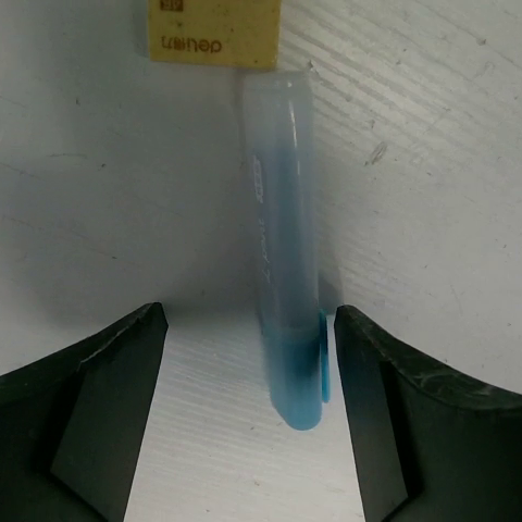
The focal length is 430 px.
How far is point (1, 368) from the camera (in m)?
0.157
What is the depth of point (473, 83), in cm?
12.3
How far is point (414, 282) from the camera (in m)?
0.151
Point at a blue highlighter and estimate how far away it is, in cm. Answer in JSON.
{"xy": [277, 98], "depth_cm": 12.2}
